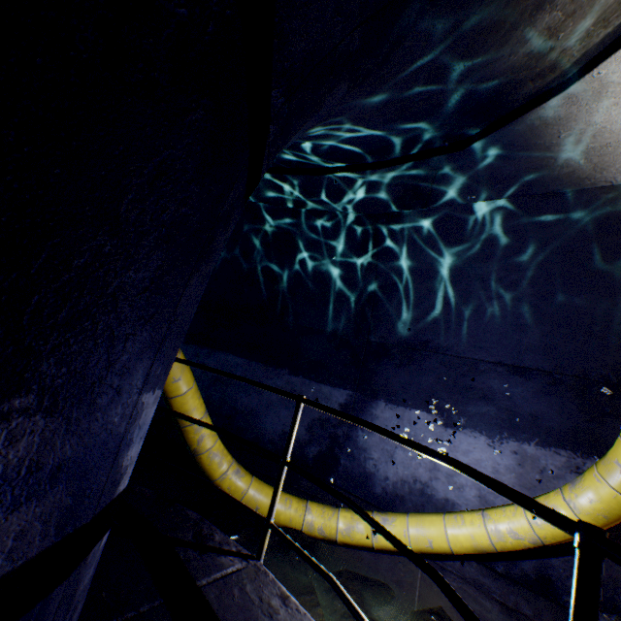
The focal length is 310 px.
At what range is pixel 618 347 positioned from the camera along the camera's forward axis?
3.62 m

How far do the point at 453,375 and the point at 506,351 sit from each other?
80 centimetres

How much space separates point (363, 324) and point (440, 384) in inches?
62.8

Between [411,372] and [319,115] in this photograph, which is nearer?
[319,115]

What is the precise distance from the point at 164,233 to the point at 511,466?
4896mm

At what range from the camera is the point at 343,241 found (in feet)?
16.7

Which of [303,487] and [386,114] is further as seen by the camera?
[303,487]

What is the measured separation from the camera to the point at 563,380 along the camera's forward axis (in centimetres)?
390

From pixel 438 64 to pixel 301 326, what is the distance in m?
4.66

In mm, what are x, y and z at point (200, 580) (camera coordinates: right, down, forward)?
(-710, 1742, 2002)

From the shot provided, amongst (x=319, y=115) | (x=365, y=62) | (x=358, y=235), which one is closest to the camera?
(x=365, y=62)

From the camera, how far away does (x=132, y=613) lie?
65.0 inches

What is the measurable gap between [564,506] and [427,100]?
403 centimetres

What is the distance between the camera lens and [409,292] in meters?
5.00

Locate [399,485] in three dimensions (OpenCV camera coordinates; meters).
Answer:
(1.35, 2.67, 4.73)

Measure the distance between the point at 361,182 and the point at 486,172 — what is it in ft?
4.31

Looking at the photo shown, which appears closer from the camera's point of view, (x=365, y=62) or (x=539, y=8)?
(x=365, y=62)

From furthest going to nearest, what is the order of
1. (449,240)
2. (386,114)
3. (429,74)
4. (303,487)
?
(303,487) → (449,240) → (386,114) → (429,74)

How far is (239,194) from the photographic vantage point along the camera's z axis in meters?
1.11

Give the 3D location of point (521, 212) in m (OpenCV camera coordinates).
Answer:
(2.38, -1.11, 3.50)

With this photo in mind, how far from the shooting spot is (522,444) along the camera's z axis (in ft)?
13.1

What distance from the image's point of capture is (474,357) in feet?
14.9

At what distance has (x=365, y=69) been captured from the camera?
4.79ft
